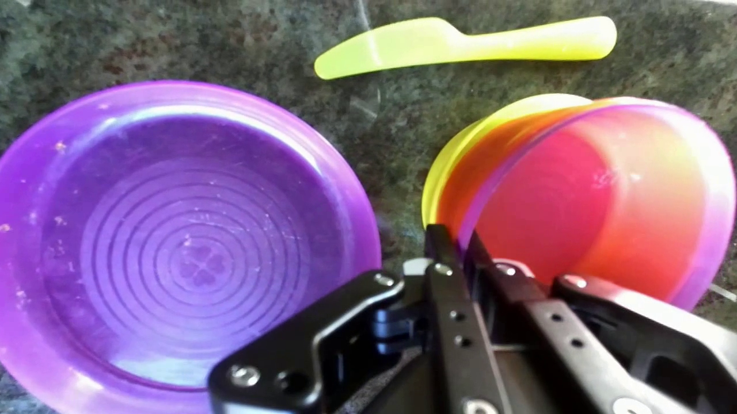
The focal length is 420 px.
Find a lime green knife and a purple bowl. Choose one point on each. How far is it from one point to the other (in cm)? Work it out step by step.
Lime green knife: pixel (416, 42), depth ~ 22.1 cm
Purple bowl: pixel (187, 222), depth ~ 21.5 cm
Difference across the image ~ 15.0 cm
Depth difference = 22.1 - 21.5 = 0.6 cm
Distance = sqrt(difference across the image**2 + depth difference**2) = sqrt(15.0**2 + 0.6**2) = 15.0 cm
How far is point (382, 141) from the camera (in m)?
0.232
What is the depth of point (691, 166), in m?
0.164
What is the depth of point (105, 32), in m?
0.191
